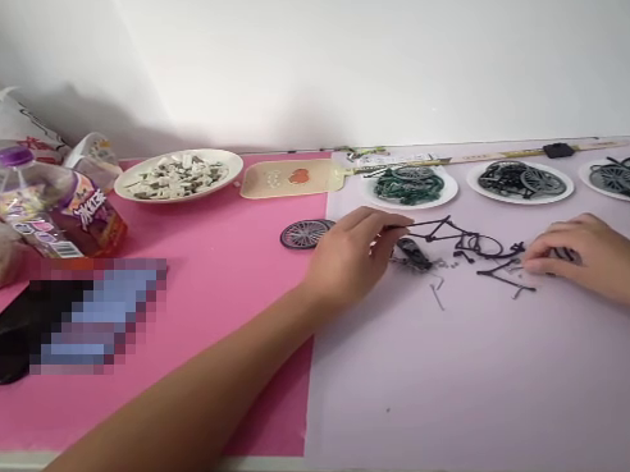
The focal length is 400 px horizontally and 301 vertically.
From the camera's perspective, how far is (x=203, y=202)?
2.151 feet

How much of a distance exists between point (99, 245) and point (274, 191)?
0.27 metres

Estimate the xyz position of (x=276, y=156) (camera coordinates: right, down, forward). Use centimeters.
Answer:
(-7.2, -20.5, 75.2)

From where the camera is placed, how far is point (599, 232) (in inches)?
14.94

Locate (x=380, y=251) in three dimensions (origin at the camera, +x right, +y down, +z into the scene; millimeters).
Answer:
(67, 18, 414)

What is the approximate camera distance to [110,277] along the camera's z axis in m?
0.49

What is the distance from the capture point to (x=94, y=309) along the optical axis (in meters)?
0.47

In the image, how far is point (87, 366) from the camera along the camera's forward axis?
0.43m

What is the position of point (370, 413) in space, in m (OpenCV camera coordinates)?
(0.046, 0.184, 0.352)

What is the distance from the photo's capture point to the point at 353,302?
39.8 centimetres

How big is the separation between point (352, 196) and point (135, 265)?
0.32m

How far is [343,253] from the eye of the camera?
1.243 feet

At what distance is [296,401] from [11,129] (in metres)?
0.70

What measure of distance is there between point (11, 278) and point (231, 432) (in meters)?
0.39

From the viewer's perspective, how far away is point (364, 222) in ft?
1.26

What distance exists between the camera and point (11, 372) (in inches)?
17.11
